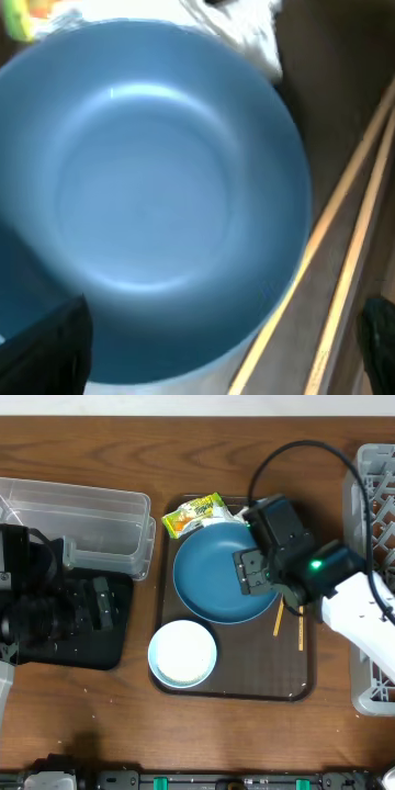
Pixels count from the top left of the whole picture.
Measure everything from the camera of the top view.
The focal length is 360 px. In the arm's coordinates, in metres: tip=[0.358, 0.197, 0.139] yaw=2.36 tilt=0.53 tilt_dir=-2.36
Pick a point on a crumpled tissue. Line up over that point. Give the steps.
Crumpled tissue: at (249, 39)
Where the gripper would land: (219, 273)
Offset right in the picture ≈ 0.018 m
Offset up in the picture ≈ 0.145 m
Picture right, in the arm's axes = (cos(yaw), sin(yaw)) = (cos(2.36), sin(2.36)) = (-0.710, 0.704)
Picture up, in the arm's axes = (-sin(yaw), cos(yaw)) = (-0.704, -0.710)
Move = offset right · picture right + offset up · picture up = 0.018 · (-0.710, 0.704) + 0.145 · (-0.704, -0.710) = (-0.115, -0.090) m
New position = tip + move = (0.358, 0.197) + (-0.115, -0.090) = (0.243, 0.107) m
Length of the move = √((-0.115)² + (-0.090)²) = 0.146 m
Lined up to begin with (within 0.02 m)? 0.146 ≥ 0.02, so no
